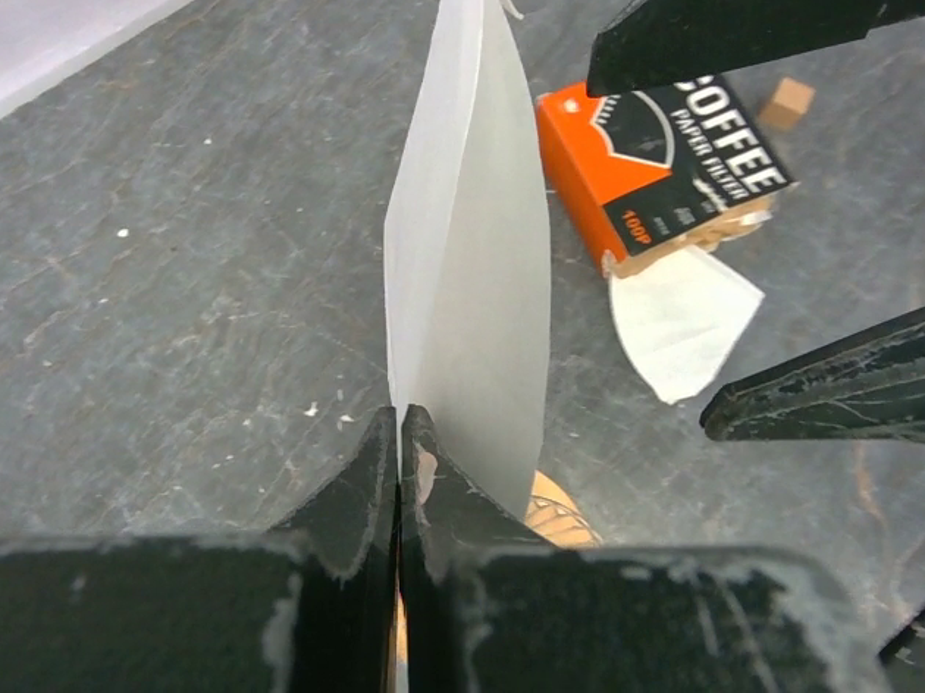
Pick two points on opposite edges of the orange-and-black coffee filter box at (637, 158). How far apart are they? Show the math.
Physical size ≈ 14.0 cm
Edge pixels: (561, 194), (745, 110)
Size in pixels = √((745 - 561)² + (194 - 110)²) = 202 px
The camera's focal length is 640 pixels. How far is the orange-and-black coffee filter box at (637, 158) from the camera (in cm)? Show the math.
Depth = focal length × physical size / size in pixels = 640 × 14.0 / 202 = 44.4 cm
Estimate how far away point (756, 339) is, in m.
0.457
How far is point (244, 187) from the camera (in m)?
0.492
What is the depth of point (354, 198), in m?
0.489
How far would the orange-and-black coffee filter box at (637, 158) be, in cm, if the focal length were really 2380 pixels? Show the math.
Depth = focal length × physical size / size in pixels = 2380 × 14.0 / 202 = 165.0 cm
